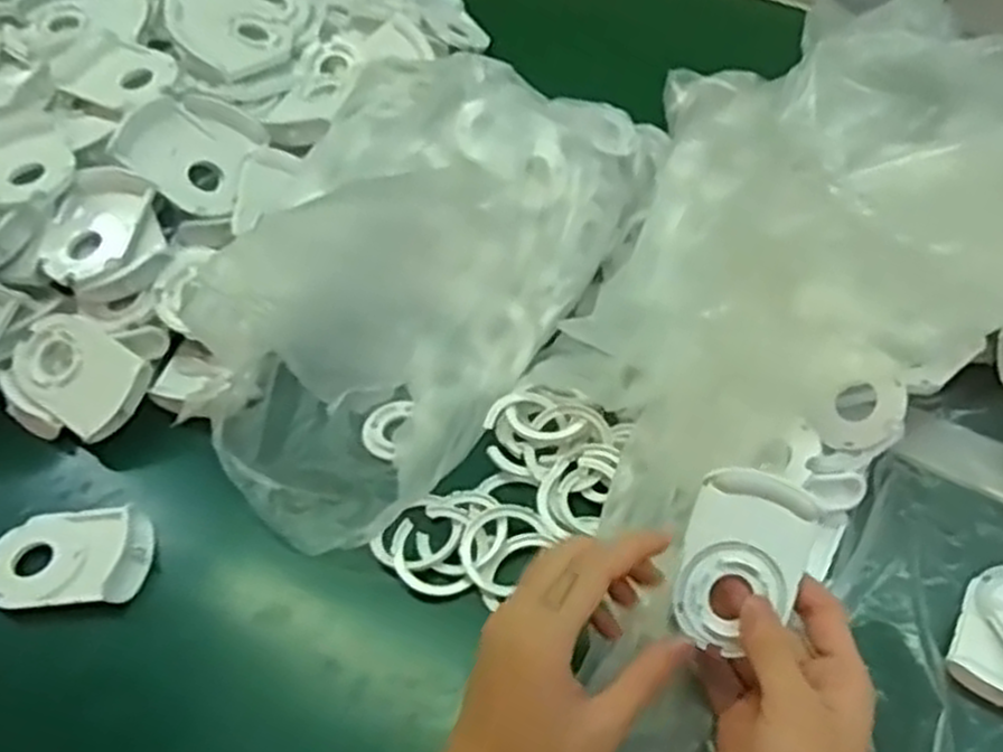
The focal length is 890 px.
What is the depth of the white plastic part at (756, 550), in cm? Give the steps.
Endpoints: (768, 473), (704, 649)
True span: about 8.8 cm
Apparent span = sqrt((768 - 704)^2 + (649 - 473)^2) = 187 px
Depth = focal length * true span / apparent span = 890 * 8.8 / 187 = 41.9 cm
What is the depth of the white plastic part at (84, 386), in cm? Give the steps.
Endpoints: (17, 342), (123, 425)
True span: about 8.0 cm
Apparent span = sqrt((123 - 17)^2 + (425 - 342)^2) = 135 px
Depth = focal length * true span / apparent span = 890 * 8.0 / 135 = 52.7 cm
